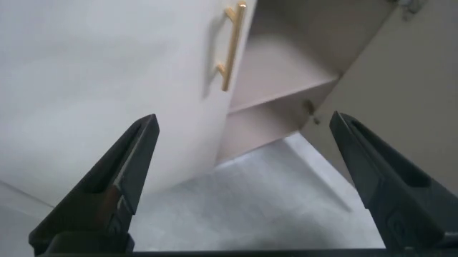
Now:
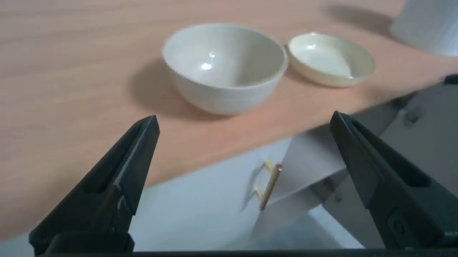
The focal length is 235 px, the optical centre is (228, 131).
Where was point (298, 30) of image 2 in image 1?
out of view
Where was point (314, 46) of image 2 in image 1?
out of view
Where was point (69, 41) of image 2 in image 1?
out of view
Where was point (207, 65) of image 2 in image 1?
out of view
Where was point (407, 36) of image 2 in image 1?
out of view
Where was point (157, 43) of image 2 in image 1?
out of view
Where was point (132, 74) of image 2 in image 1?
out of view
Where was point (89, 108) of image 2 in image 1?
out of view
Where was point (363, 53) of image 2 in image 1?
out of view
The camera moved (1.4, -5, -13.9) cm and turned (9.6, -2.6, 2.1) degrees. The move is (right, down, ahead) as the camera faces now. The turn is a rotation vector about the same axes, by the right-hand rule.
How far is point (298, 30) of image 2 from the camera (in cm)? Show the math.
Match in image 1: out of view, so can't triangulate
Estimated depth ≈ 51.2 cm
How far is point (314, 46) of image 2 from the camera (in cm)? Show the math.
Match in image 1: out of view, so can't triangulate
Estimated depth ≈ 44.5 cm
